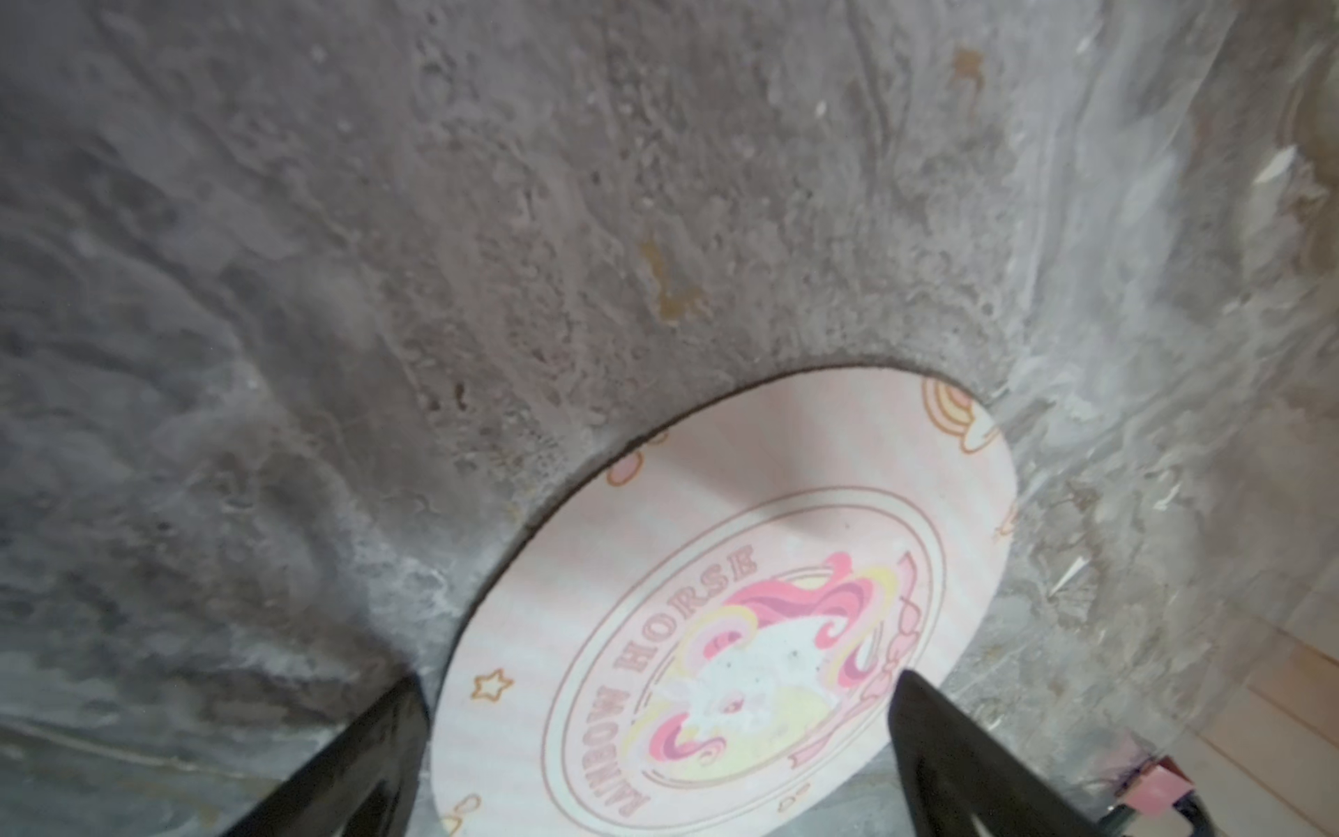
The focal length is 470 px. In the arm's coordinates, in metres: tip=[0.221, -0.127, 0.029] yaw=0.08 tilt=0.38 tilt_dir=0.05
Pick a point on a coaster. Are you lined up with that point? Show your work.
Coaster: pixel (690, 640)
Where the gripper would land: (635, 632)
Offset right in the picture ~ 0.014 m
Offset up in the picture ~ -0.008 m
Picture right, in the arm's axes = (cos(yaw), sin(yaw)) = (cos(0.08), sin(0.08)) = (0.997, 0.080)
Picture up, in the arm's axes = (-sin(yaw), cos(yaw)) = (-0.080, 0.997)
Move = offset right * picture right + offset up * picture up = 0.014 * (0.997, 0.080) + (-0.008) * (-0.080, 0.997) = (0.015, -0.007) m
New position = tip + move = (0.221, -0.127) + (0.015, -0.007) = (0.236, -0.134) m
Distance to move = sqrt(0.015**2 + (-0.007)**2) = 0.017 m
Lined up (within 0.02 m)? 0.017 < 0.02, so yes
